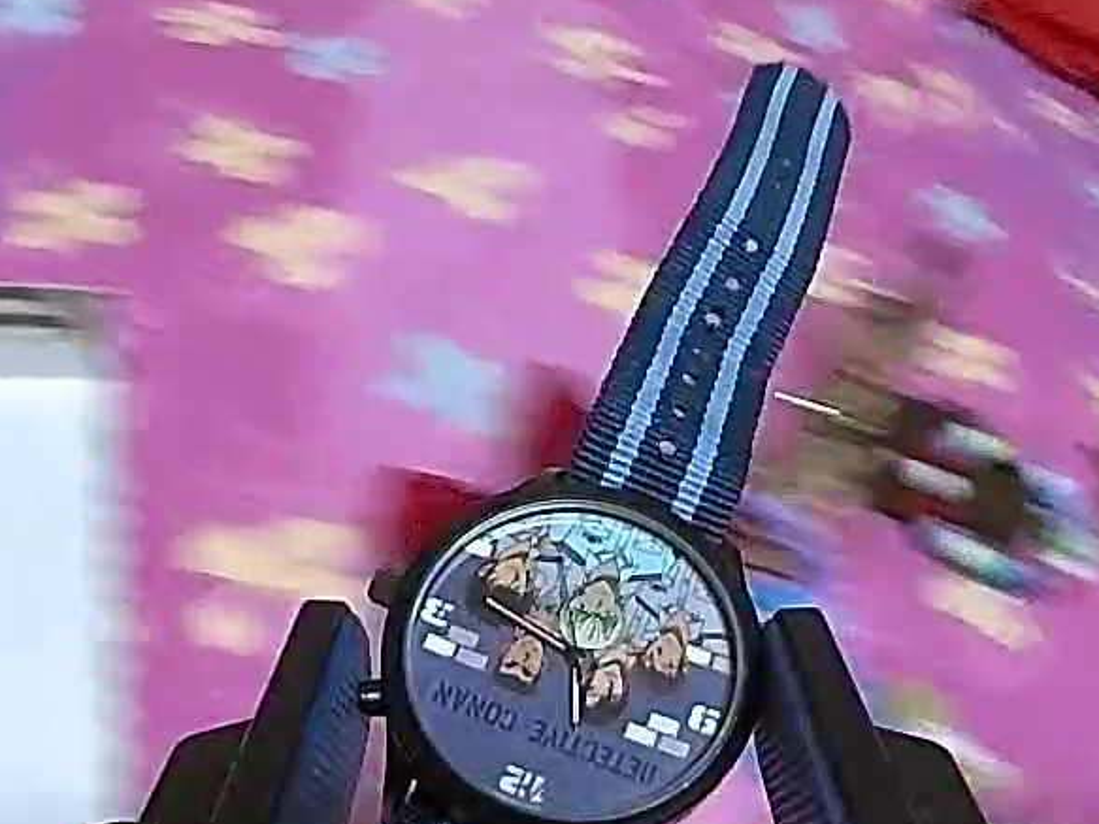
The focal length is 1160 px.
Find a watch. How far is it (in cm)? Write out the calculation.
Position in the image: (566, 694)
Edges: (409, 562), (712, 786)
Span in pixels = √((712 − 409)² + (786 − 562)²) = 377 px
Real span ≈ 3.9 cm
Depth = focal length × real span / span in pixels = 1160 × 3.9 / 377 = 12.0 cm
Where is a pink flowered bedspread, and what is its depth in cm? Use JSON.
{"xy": [377, 140], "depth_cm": 45.9}
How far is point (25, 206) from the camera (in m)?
0.377
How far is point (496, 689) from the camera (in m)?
0.113
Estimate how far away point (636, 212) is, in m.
0.473
